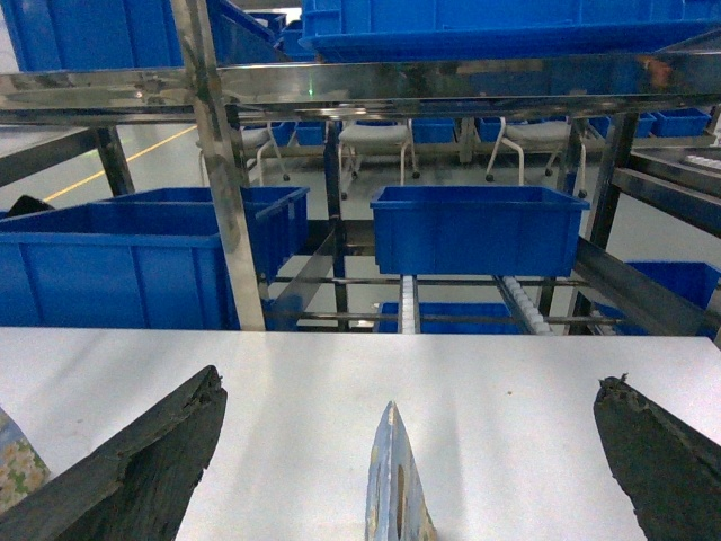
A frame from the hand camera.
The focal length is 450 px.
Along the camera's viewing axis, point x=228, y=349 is 62 centimeters out.
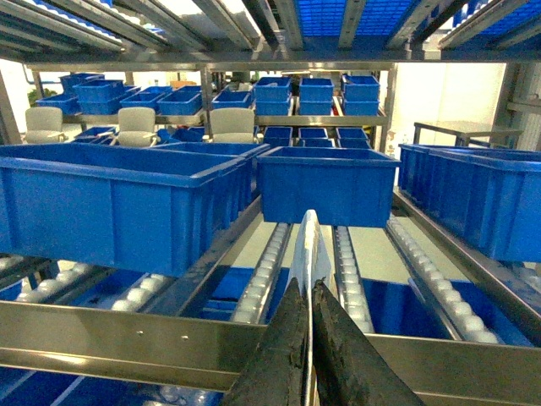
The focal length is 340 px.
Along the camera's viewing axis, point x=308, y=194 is 84 centimeters out.
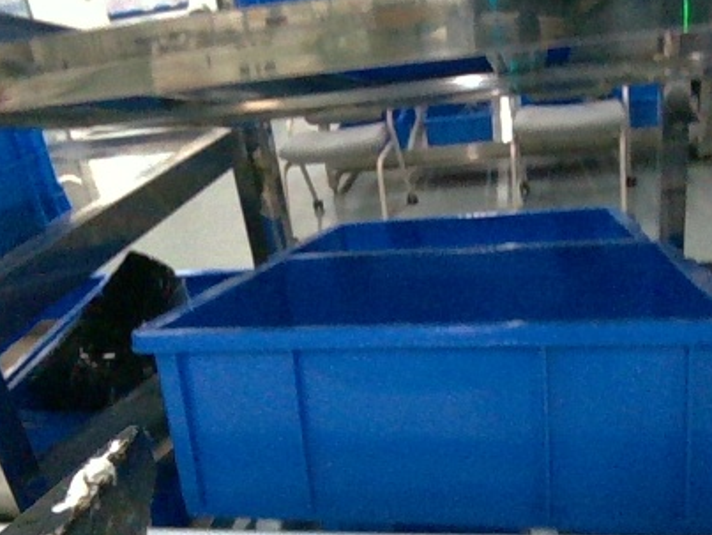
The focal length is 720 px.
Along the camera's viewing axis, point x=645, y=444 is 50 centimeters out.
